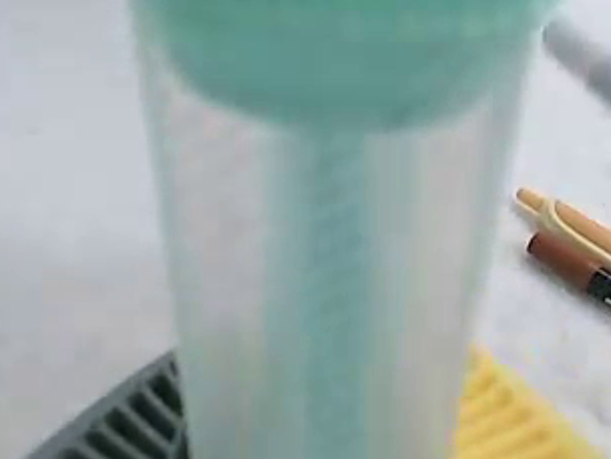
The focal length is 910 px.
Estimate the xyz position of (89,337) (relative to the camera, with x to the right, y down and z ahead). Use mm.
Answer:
(-69, 34, 294)

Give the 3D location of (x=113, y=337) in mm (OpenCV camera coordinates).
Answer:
(-62, 34, 294)

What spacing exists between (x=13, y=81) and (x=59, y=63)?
0.02 metres

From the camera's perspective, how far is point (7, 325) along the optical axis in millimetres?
297

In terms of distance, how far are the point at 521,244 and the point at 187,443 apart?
233mm

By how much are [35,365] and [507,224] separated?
0.17 metres

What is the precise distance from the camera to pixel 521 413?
0.12m

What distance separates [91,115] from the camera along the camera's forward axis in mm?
373

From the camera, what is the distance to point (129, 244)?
32.3cm

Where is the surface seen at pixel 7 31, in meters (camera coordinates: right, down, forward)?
(-0.137, -0.091, 0.412)

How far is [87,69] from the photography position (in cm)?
39.5

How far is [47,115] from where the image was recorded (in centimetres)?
37.2

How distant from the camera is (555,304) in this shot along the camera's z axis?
1.012 ft

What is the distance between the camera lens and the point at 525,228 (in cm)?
33.4

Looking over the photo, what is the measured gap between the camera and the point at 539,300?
31.0 centimetres
